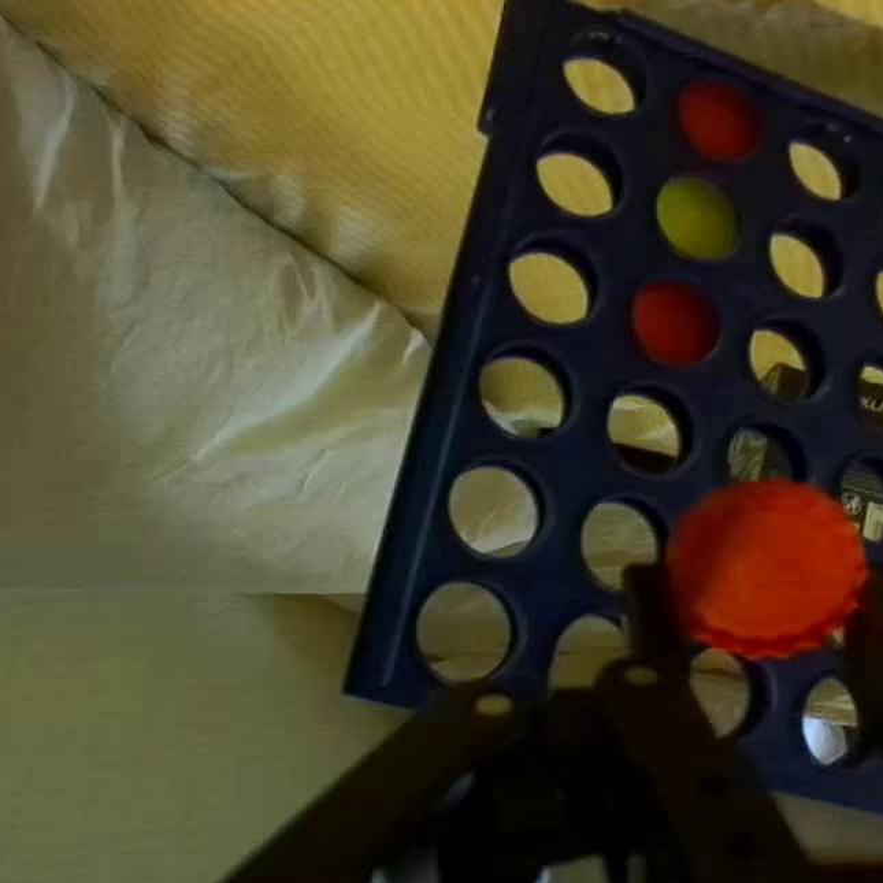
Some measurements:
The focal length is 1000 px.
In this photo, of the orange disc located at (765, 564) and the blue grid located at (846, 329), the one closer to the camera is the orange disc.
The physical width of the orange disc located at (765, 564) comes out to 3.2 cm.
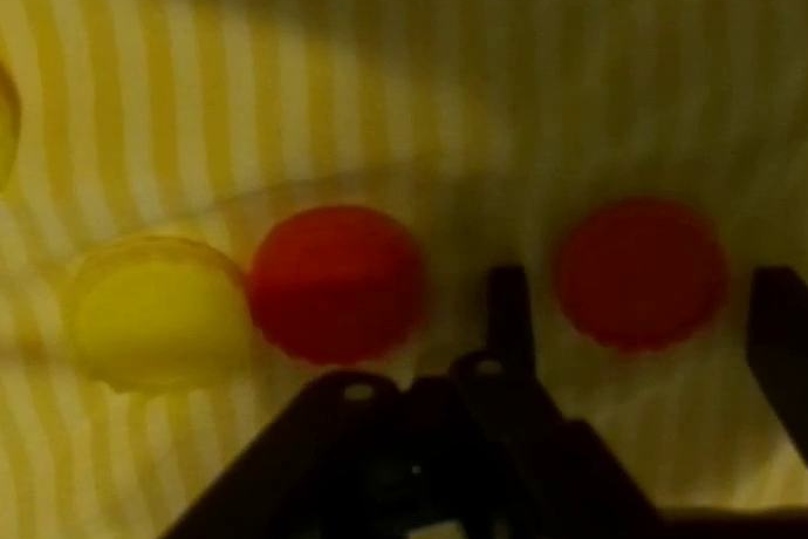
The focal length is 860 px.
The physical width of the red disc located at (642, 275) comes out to 3.0 cm.
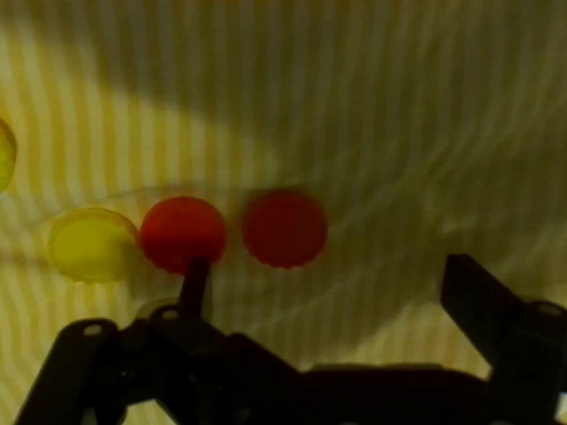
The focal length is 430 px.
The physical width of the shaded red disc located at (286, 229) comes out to 3.0 cm.
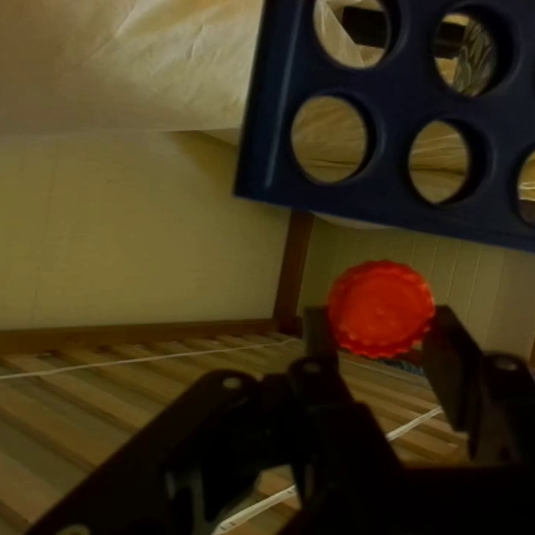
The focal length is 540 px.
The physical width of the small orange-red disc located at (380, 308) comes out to 3.1 cm.
